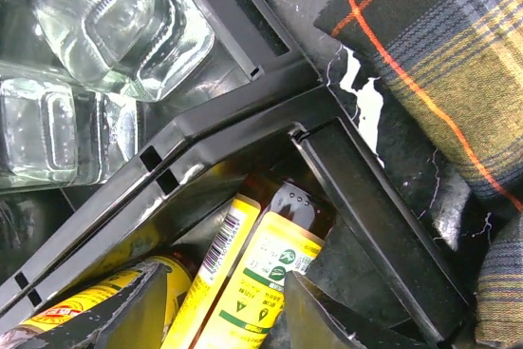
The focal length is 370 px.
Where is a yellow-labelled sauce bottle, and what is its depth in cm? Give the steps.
Pixel: (273, 230)
Opposite edges: (185, 299), (264, 339)
Apparent size = sqrt((264 - 185)**2 + (339 - 299)**2) = 89 px
Physical size ~ 3.8 cm
Depth = focal length * physical size / apparent size = 370 * 3.8 / 89 = 15.8 cm
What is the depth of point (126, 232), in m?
0.139
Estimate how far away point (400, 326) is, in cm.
17.7
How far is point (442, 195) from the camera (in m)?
0.162
